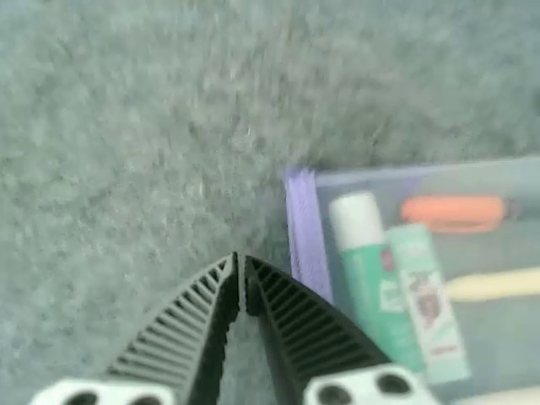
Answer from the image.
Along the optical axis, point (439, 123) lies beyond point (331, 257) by 3.2 cm.
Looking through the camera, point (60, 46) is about 19.4 cm away.
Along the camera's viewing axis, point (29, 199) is 16.9 cm out.
